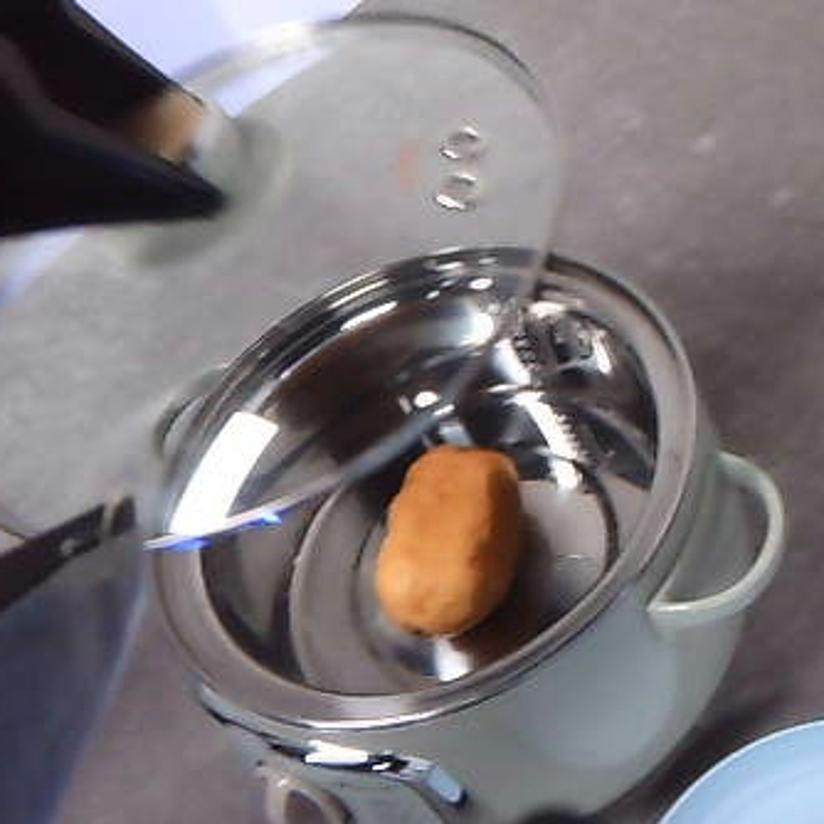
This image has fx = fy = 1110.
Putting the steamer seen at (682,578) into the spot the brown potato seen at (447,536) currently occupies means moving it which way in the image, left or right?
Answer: Left.
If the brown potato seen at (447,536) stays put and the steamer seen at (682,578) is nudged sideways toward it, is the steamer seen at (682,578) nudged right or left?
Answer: Left.
